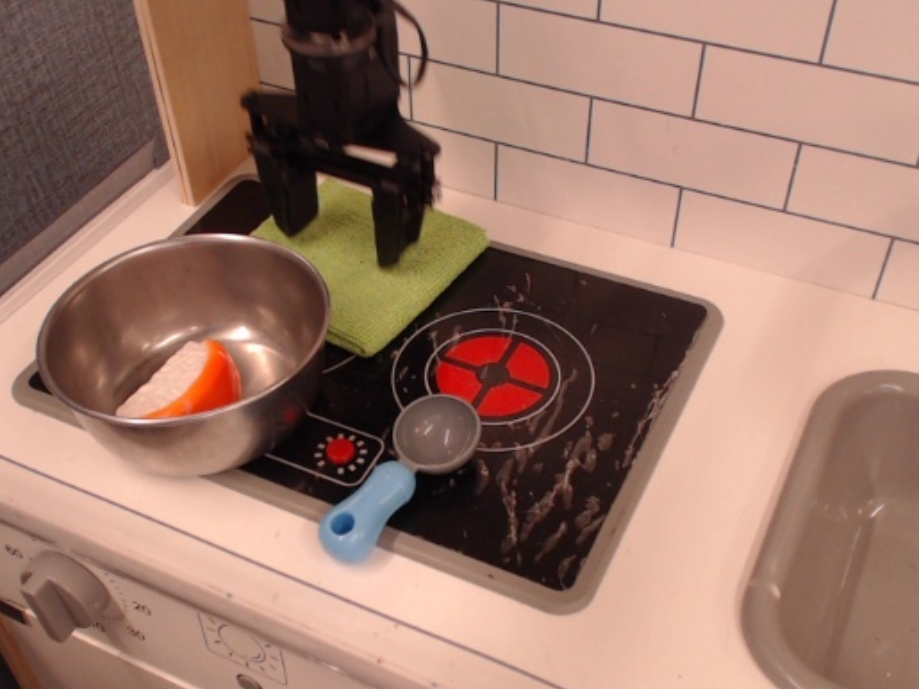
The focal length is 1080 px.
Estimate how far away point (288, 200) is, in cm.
52.9
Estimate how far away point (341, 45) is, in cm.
45.0
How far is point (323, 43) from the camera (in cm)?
45.2
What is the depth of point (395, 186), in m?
0.485
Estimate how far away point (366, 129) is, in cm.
48.9
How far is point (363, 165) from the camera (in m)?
0.501
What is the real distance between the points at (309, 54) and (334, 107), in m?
0.030
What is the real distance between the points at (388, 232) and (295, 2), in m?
0.110
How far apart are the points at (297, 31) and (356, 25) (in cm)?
2.5
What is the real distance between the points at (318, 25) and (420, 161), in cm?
7.2
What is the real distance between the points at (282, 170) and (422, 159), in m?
0.076
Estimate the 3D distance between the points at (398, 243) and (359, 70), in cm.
8.1
